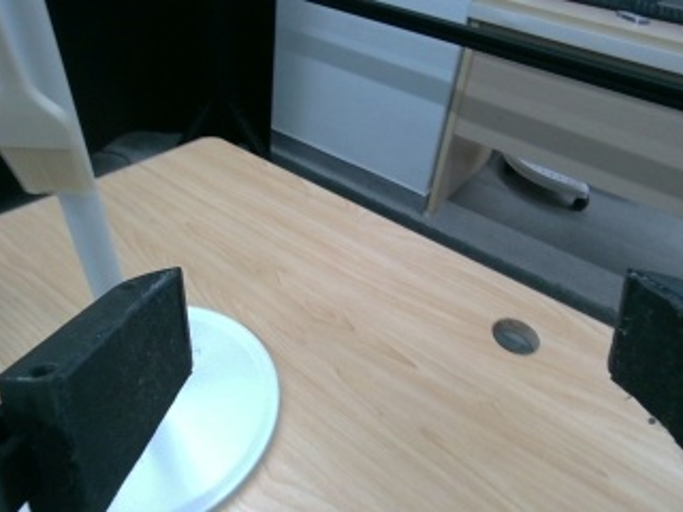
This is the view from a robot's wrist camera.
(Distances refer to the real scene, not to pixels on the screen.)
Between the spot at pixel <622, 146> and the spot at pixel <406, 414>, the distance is 118 centimetres.
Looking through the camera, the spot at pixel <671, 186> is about 120 centimetres away.
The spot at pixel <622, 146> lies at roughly 123 centimetres from the camera.
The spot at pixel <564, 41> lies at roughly 116 centimetres from the camera.
